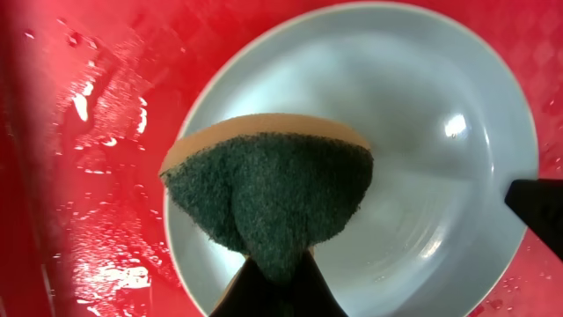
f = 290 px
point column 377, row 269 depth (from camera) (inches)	6.9
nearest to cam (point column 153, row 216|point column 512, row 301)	point column 153, row 216
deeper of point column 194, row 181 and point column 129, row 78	point column 129, row 78
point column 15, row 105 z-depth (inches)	4.8
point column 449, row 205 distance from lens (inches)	6.8
